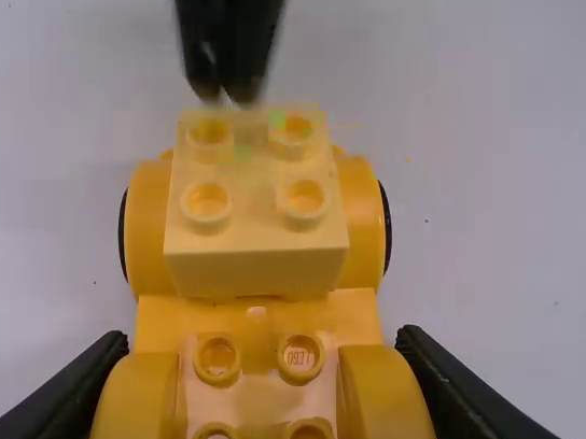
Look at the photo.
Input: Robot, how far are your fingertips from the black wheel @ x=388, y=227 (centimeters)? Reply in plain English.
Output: From the fingertips, the distance to the black wheel @ x=388, y=227 comes to 4 centimeters.
